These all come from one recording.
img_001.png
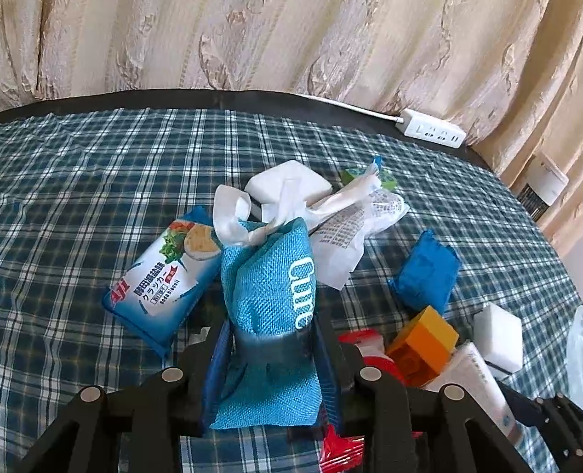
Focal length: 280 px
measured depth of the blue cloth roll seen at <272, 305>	10.4 cm.
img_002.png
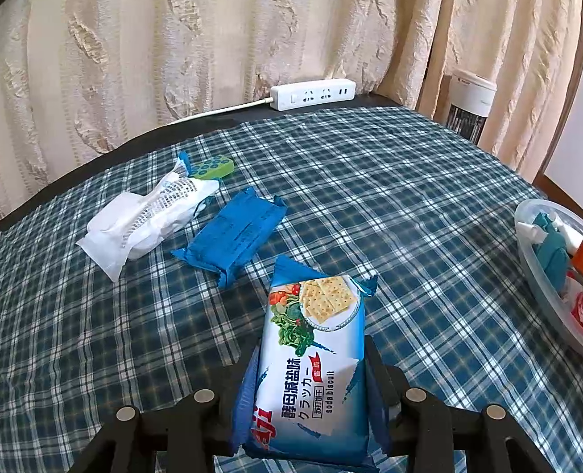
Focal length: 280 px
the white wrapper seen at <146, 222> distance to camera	19.9 cm.
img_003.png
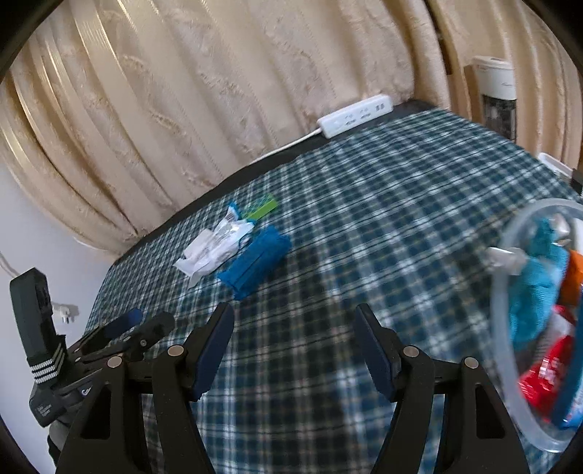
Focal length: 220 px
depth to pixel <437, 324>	14.2 cm.
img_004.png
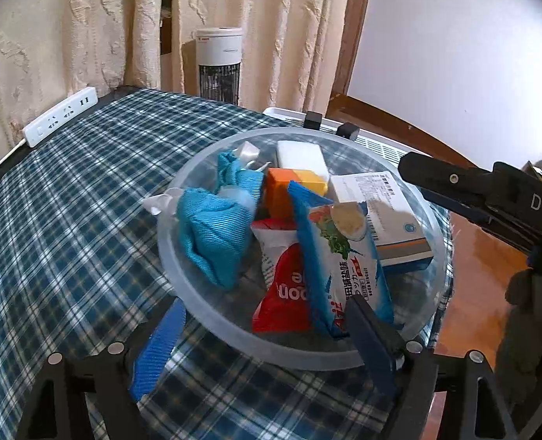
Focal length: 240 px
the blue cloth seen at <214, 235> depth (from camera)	13.1 cm.
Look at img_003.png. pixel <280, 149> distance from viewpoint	48.7 cm.
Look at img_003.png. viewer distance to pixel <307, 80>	38.7 cm.
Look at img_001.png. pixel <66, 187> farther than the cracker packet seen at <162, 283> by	5.1 cm.
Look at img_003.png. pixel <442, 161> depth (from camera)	24.6 cm.
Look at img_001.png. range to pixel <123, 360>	12.3 cm.
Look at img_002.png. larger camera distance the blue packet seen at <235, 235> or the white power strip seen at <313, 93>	The white power strip.
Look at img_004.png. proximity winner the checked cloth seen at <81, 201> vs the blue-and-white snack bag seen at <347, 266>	The blue-and-white snack bag.
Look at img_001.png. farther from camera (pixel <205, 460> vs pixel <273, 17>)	Pixel <273, 17>.
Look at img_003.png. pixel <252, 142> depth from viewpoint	47.9 cm.
